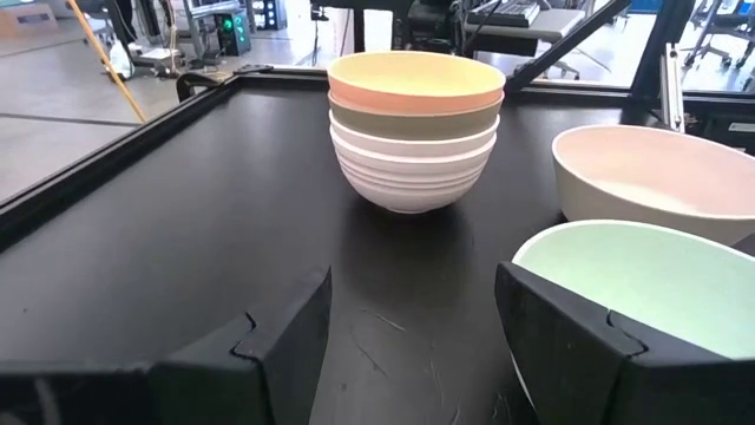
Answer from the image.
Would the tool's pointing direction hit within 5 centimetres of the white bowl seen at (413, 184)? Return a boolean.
true

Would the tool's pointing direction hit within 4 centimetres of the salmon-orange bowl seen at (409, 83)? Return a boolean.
false

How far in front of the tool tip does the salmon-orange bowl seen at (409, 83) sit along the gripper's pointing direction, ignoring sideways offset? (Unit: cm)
Approx. 31.5 centimetres.

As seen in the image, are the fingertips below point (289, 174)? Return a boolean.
True.

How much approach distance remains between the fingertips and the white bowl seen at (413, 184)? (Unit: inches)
The white bowl seen at (413, 184): 8.0 inches.

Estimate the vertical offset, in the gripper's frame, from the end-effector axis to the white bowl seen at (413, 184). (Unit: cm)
Go 2.7 centimetres down.

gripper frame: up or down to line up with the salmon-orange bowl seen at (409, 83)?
Shift up.

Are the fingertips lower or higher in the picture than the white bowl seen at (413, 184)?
The fingertips are lower in the picture.

